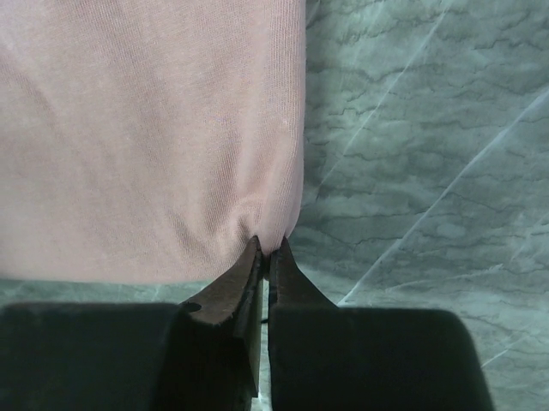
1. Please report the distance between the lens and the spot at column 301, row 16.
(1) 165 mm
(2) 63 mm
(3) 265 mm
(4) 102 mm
(4) 102 mm
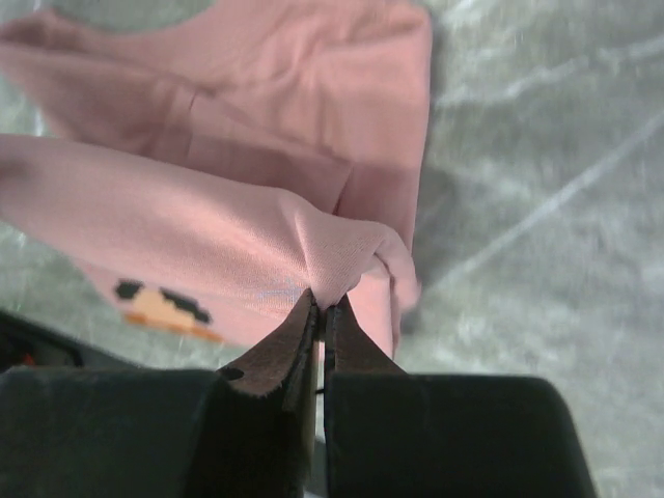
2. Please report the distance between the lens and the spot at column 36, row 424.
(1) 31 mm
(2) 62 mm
(1) 31 mm
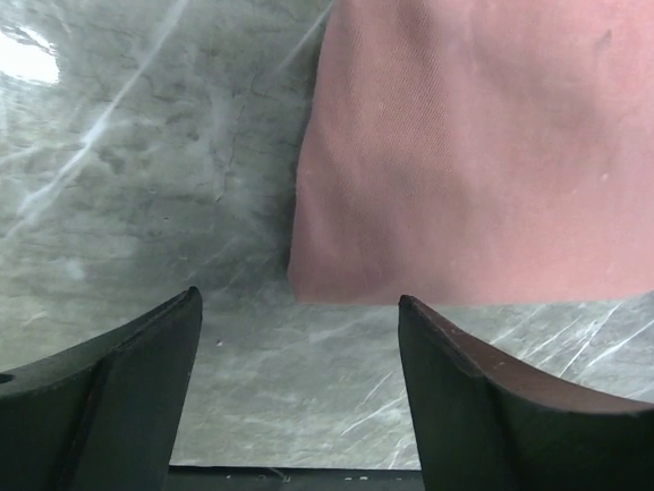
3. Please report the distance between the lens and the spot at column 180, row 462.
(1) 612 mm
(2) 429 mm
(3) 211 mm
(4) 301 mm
(3) 211 mm
